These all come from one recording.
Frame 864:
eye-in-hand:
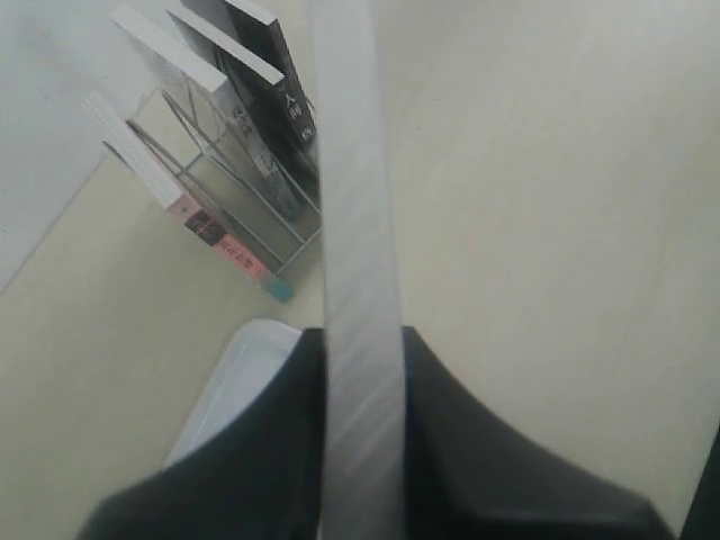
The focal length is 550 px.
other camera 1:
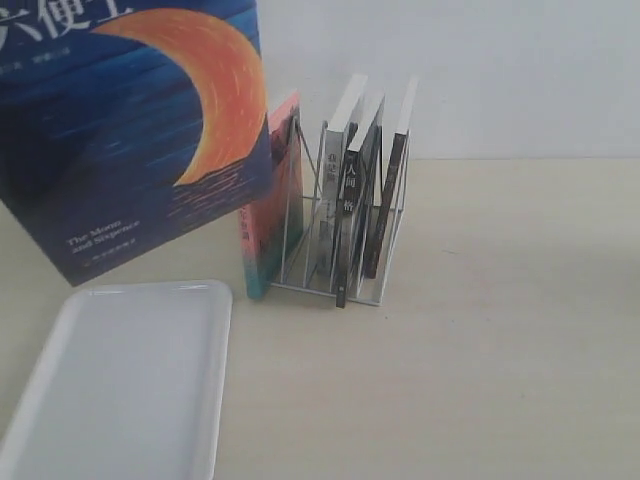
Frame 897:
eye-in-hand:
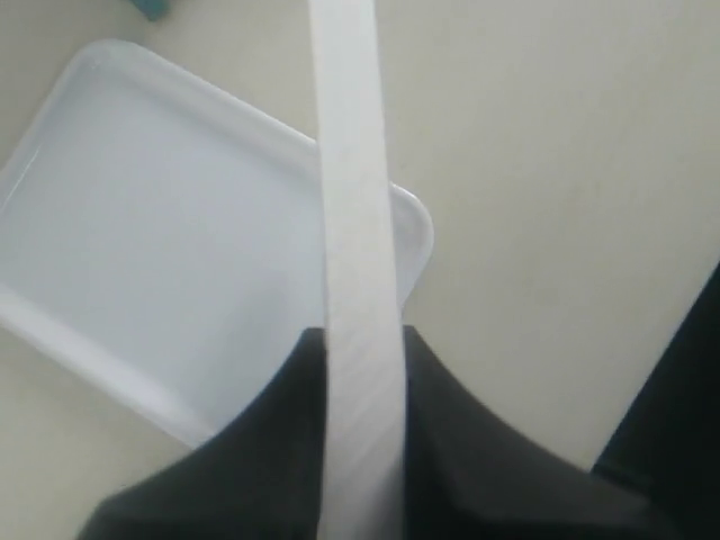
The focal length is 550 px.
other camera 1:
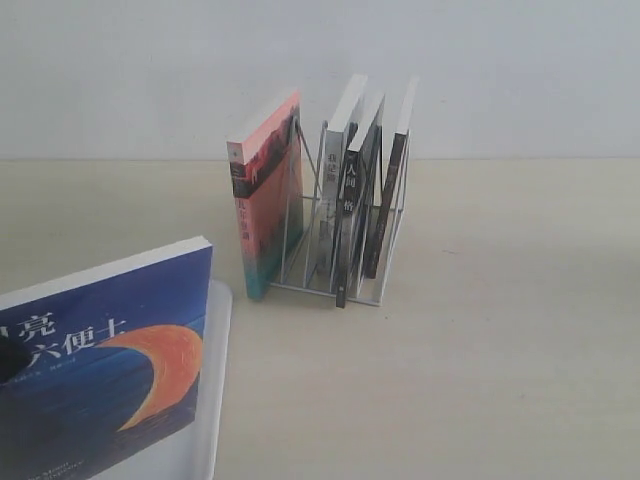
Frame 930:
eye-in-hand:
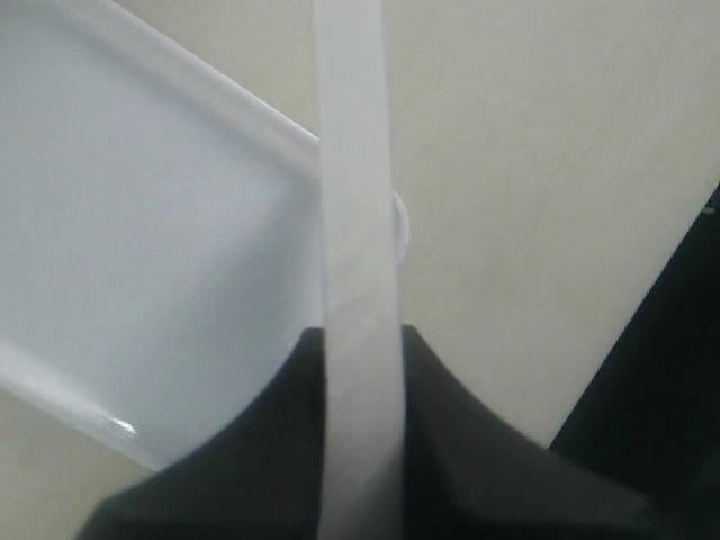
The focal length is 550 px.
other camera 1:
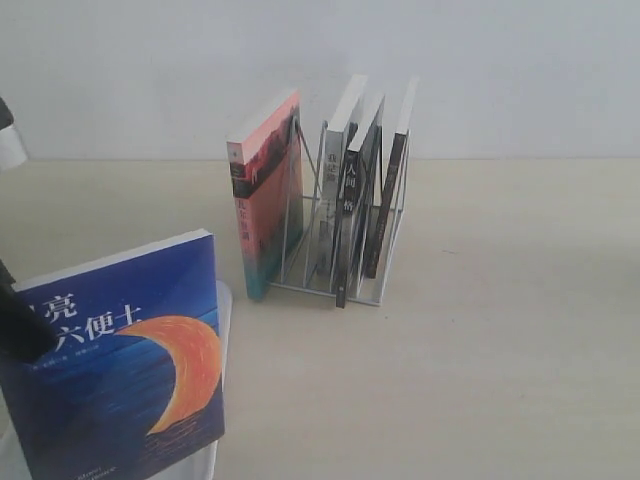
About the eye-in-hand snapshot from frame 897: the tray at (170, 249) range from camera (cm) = 35.7
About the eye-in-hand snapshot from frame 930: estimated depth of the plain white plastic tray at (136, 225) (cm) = 30.4
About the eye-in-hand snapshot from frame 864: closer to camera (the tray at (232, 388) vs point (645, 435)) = point (645, 435)
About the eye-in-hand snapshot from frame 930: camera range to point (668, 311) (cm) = 34.6
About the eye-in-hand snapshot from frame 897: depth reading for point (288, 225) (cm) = 35.1
